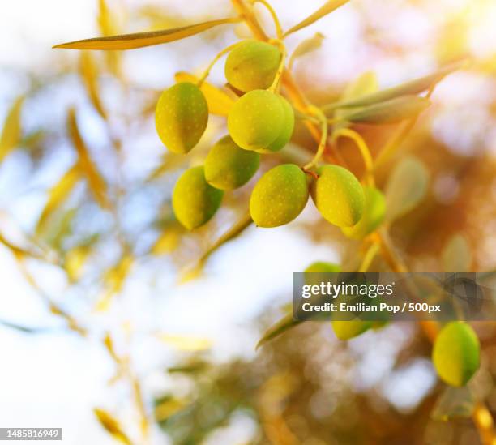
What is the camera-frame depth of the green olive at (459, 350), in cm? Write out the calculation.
Edges: (456, 320), (456, 387)
True span across the line of sight ≈ 2.2 cm
Span in the image = 387 - 320 = 67 px
Focal length ≈ 1070 px
Depth = focal length · true span / span in the image = 1070 · 2.2 / 67 = 35.1 cm
